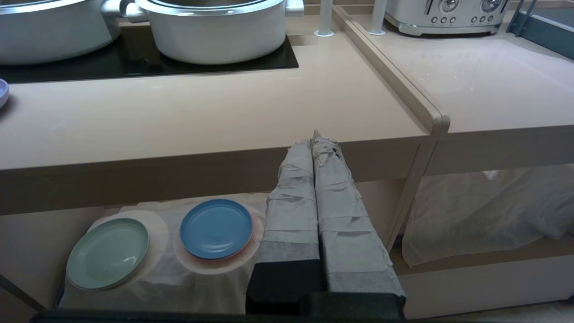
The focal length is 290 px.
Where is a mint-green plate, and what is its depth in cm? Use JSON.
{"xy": [108, 252], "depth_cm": 72.6}
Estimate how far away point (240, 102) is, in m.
0.502
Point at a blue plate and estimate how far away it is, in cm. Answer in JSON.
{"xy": [216, 229], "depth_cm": 77.7}
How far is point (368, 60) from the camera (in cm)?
63.5
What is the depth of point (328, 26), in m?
0.755
